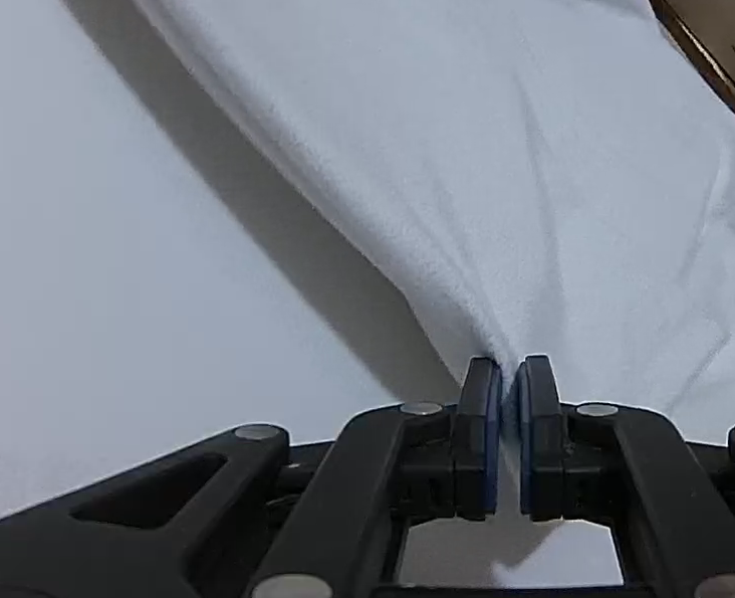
depth at the surface at (x=671, y=565): 6 centimeters
depth at the surface at (x=657, y=479): 8 centimeters
depth at the surface at (x=118, y=329): 18 centimeters
depth at the surface at (x=598, y=323): 20 centimeters
depth at the surface at (x=414, y=88): 21 centimeters
depth at the surface at (x=541, y=131): 23 centimeters
